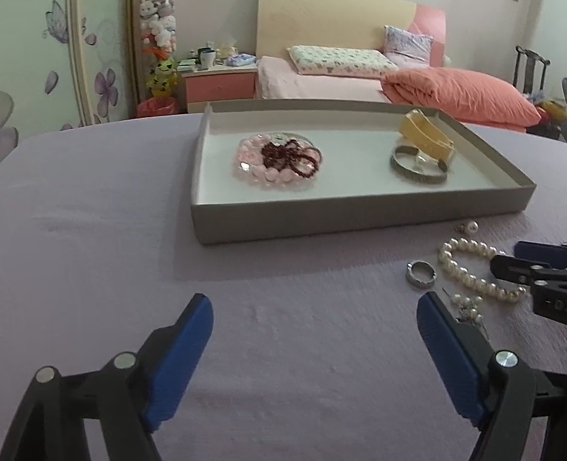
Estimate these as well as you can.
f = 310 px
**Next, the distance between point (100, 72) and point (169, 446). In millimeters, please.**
1761

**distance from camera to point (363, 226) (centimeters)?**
22.4

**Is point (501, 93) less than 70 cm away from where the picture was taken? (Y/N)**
N.

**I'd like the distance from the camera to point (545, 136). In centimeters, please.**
168.1

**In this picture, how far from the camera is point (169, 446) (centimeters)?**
11.4

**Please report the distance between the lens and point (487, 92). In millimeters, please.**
1049

